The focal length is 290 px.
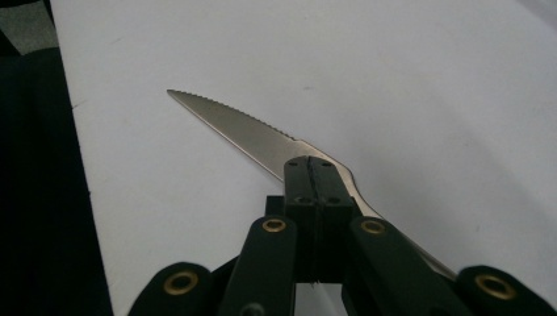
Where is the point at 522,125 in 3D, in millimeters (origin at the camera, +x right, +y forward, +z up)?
(101, 118, 13)

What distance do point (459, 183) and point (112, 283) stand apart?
0.444 ft

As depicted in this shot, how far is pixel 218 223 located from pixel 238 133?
0.040 meters

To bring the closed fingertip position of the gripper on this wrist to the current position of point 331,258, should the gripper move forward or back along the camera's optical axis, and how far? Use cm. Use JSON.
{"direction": "back", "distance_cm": 3.8}

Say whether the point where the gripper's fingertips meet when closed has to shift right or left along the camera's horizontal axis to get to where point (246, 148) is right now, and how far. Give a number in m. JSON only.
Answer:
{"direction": "left", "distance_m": 0.023}

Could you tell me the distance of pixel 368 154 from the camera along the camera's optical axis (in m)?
0.118

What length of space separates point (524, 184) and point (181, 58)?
163 millimetres

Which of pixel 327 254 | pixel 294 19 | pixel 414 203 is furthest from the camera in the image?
pixel 294 19

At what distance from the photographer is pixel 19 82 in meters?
0.229

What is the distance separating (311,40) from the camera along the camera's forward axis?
0.487 ft

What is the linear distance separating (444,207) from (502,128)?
45 mm

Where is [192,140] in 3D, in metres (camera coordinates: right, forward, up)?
(-0.039, 0.128, 0.008)

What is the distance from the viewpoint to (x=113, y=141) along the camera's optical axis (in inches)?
5.21

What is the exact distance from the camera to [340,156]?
11.8 centimetres

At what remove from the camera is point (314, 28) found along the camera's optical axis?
0.498 ft

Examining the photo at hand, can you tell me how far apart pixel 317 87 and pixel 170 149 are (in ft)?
0.240

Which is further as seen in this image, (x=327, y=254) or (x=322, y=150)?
(x=322, y=150)

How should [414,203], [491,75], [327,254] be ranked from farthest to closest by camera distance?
[491,75]
[414,203]
[327,254]

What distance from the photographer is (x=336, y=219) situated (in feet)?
0.238

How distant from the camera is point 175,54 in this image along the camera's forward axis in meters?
0.153

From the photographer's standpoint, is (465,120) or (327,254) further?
(465,120)

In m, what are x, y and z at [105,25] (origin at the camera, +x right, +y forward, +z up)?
(-0.103, 0.170, 0.079)

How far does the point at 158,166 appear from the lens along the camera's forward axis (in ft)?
0.408

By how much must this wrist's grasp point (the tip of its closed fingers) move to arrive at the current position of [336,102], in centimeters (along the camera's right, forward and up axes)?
(1.8, 1.8, 3.2)

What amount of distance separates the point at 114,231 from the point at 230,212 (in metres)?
0.047

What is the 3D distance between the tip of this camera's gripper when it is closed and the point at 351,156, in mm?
23
